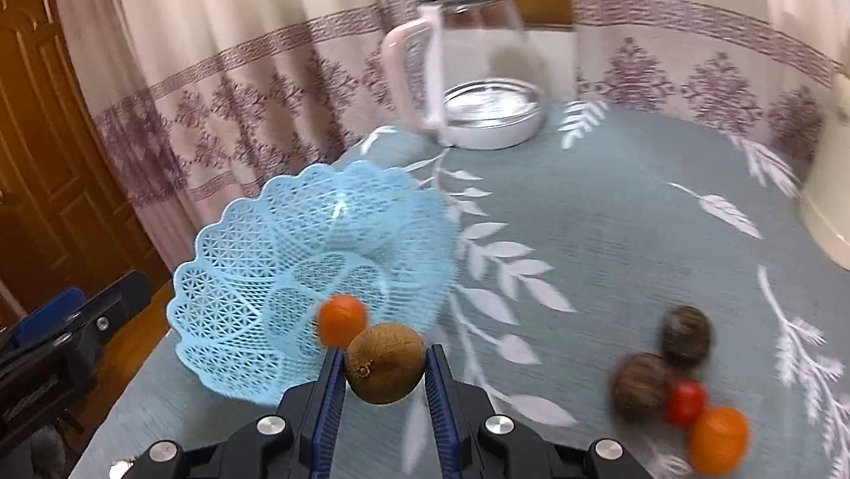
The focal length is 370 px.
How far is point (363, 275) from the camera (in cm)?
29.4
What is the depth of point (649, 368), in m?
0.159
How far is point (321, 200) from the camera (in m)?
0.325
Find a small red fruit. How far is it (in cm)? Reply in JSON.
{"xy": [682, 411], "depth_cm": 13.9}
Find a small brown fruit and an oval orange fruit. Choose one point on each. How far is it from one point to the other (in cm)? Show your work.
Small brown fruit: at (386, 357), depth ≈ 11.4 cm
Oval orange fruit: at (340, 317), depth ≈ 21.3 cm
Gap in the image plane ≈ 2.7 cm
Depth gap = 21.3 − 11.4 = 9.9 cm
Total distance = √(gap in the image plane² + depth gap²) = √(2.7² + 9.9²) = 10.3 cm
